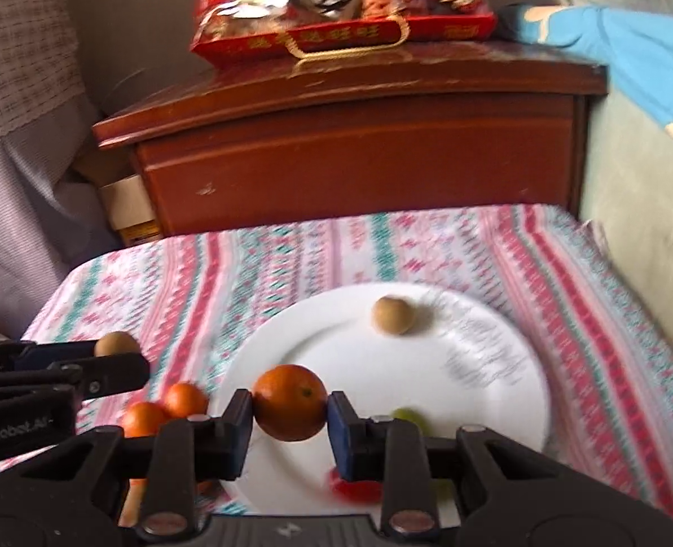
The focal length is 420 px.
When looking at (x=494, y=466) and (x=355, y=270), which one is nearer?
(x=494, y=466)

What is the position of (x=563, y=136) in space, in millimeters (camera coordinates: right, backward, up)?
(222, -350, 134)

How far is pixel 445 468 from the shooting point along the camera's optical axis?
86 millimetres

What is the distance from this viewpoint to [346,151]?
371mm

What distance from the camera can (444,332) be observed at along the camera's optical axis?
285mm

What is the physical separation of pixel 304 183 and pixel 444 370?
8.64 inches

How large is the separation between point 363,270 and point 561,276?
0.17 meters

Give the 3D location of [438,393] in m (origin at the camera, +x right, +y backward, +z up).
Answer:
(0.064, -0.247, -0.073)

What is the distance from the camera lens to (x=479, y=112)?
0.34m

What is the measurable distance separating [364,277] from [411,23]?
33.2cm

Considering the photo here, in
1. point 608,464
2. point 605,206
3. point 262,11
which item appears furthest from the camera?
point 262,11

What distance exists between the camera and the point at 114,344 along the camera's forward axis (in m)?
0.18

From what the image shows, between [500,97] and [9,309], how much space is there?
0.70 m

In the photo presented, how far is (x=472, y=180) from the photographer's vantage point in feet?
1.26

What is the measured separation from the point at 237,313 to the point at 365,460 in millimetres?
261

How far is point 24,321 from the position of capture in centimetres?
52.2

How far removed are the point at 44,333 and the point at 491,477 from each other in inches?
16.88

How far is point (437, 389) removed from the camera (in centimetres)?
24.9

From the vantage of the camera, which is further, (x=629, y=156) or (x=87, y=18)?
(x=87, y=18)

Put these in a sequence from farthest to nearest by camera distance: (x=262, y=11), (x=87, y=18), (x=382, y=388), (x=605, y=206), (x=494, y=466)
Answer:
(x=87, y=18) > (x=262, y=11) > (x=605, y=206) > (x=382, y=388) > (x=494, y=466)

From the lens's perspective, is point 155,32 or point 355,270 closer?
point 355,270

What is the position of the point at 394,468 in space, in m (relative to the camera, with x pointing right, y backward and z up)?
(0.012, -0.075, -0.037)

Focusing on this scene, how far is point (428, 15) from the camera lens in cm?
45.3
